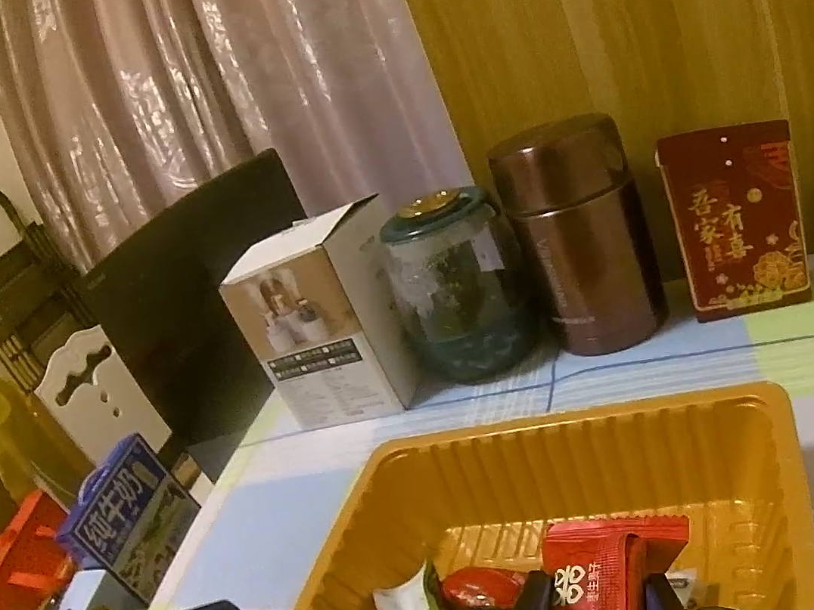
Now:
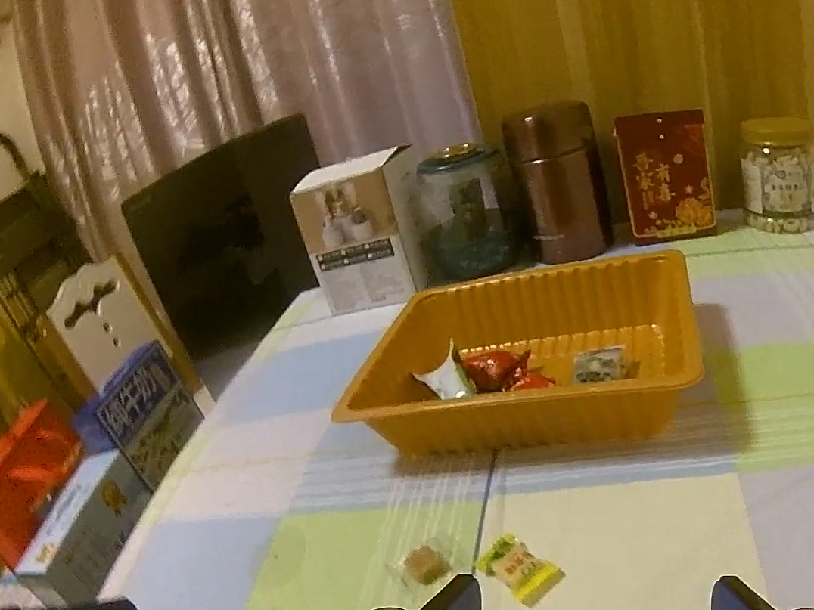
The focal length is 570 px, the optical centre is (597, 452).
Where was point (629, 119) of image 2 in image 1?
[677, 139]
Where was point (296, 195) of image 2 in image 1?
[226, 287]
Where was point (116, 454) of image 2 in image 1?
[103, 573]
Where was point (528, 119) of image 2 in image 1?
[527, 151]
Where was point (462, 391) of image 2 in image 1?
out of view
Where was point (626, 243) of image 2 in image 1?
[685, 317]
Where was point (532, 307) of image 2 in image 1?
[547, 473]
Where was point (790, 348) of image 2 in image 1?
out of view
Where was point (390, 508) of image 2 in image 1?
out of view
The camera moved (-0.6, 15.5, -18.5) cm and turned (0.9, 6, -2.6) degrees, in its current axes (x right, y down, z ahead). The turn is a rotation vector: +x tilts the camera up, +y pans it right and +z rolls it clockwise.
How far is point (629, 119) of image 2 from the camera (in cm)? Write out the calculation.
In image 1: (677, 139)
Lens distortion: too large to triangulate
Estimated depth: about 56.6 cm
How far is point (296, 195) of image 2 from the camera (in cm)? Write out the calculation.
In image 1: (226, 287)
Lens distortion: too large to triangulate
Estimated depth: about 57.3 cm
